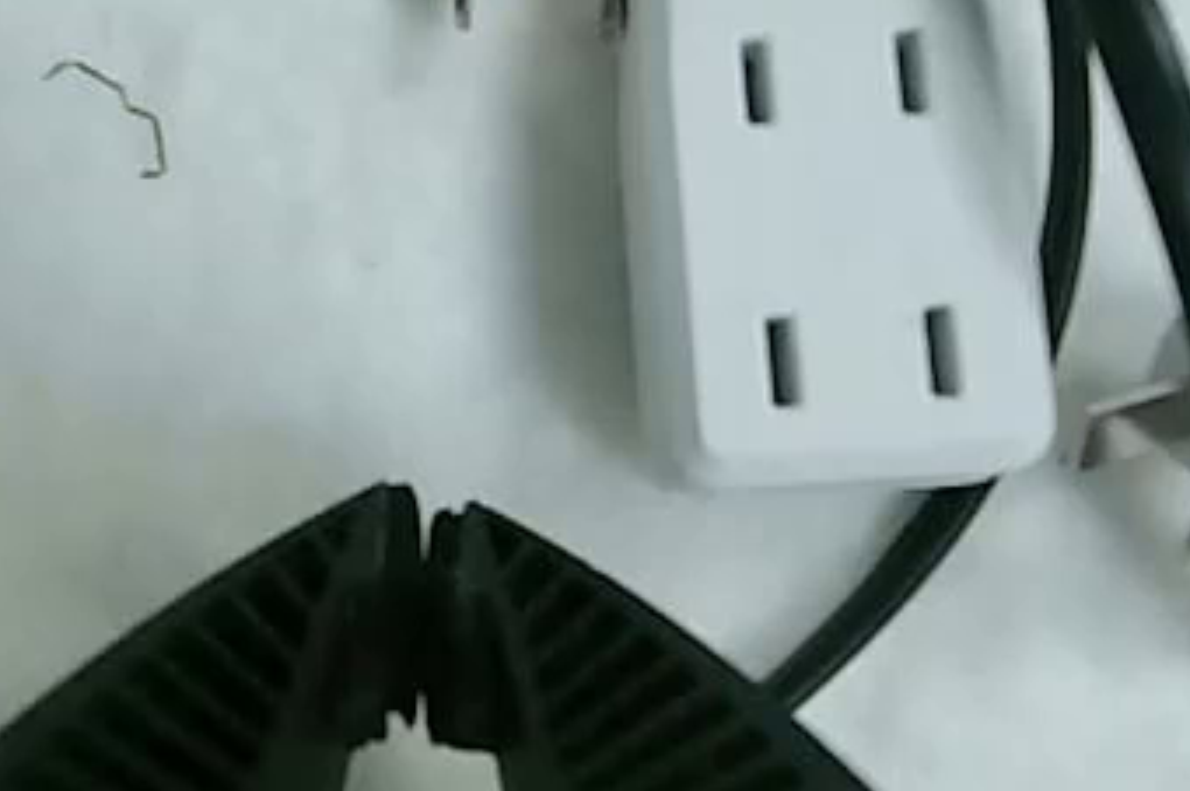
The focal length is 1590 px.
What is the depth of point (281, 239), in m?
0.14
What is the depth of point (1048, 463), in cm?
14.7
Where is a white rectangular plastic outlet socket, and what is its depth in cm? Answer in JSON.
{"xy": [827, 187], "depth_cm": 12.6}
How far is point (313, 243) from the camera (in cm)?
14.4
